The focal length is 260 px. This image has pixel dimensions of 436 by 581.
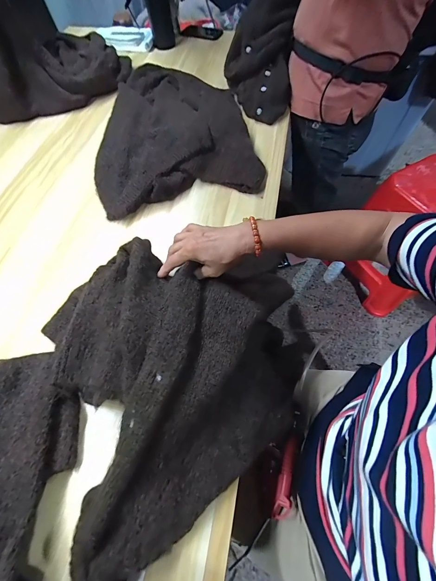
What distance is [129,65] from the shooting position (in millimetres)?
850

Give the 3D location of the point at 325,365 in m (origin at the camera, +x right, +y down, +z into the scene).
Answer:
(0.458, 0.320, 1.112)

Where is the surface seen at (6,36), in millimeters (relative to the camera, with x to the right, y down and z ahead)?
(-544, -654, 672)

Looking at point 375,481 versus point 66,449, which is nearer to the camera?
point 375,481

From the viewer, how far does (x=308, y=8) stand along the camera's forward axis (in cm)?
53.1

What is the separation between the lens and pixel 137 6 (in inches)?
52.93

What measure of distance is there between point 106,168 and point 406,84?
869 millimetres

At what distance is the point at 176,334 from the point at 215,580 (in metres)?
0.30

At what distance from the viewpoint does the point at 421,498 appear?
19.5 centimetres

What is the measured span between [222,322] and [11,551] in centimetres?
36.2

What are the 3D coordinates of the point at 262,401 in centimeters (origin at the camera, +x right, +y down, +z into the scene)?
(6.5, 16.2, 37.9)

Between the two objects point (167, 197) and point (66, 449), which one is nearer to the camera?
point (66, 449)

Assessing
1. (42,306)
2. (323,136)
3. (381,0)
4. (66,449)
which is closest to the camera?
(66,449)

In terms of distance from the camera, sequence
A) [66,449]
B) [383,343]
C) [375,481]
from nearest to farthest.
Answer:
[375,481] → [66,449] → [383,343]

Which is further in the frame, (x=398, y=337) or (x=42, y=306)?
(x=398, y=337)

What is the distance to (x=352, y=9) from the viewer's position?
0.47m

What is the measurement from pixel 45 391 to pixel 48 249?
36.4 cm

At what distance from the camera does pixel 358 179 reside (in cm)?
159.9

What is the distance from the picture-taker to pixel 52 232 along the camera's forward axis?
24.55 inches

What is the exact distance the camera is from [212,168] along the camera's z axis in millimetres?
630

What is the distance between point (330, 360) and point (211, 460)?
917mm

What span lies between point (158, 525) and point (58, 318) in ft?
1.12

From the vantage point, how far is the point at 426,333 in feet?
0.86
